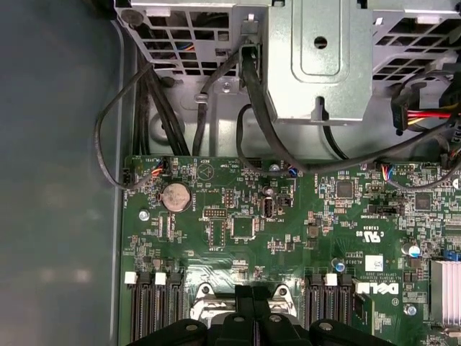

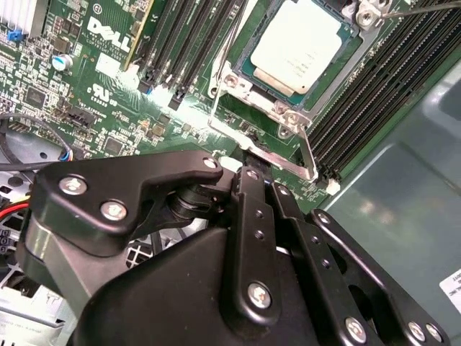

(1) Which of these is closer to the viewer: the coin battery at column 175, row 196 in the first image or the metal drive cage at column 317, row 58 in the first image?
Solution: the metal drive cage
